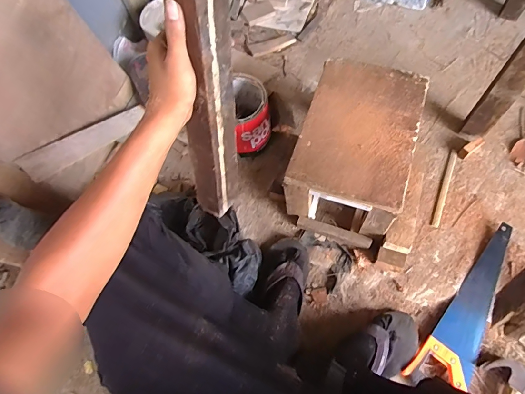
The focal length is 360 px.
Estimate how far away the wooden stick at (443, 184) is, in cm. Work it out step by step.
Opposite edges: (453, 150), (433, 228)
Physical size ~ 19.8 cm
Apparent size = sqrt((453 - 433)**2 + (228 - 150)**2) = 81 px
Depth = focal length * physical size / apparent size = 360 * 19.8 / 81 = 88.0 cm
